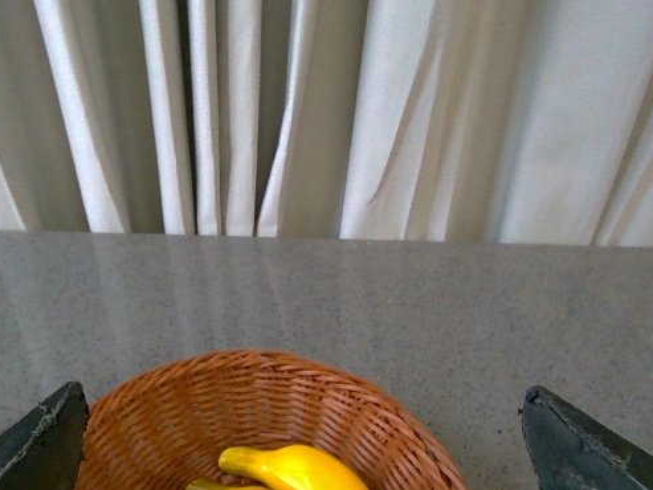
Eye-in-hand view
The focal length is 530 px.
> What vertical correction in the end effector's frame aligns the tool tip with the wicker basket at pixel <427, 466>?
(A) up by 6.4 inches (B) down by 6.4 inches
B
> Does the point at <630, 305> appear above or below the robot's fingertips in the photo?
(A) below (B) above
B
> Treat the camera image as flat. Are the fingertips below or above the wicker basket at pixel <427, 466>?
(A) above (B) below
A
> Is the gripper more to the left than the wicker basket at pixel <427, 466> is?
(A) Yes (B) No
A
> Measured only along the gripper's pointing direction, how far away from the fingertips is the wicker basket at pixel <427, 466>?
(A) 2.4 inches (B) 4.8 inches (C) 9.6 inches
B
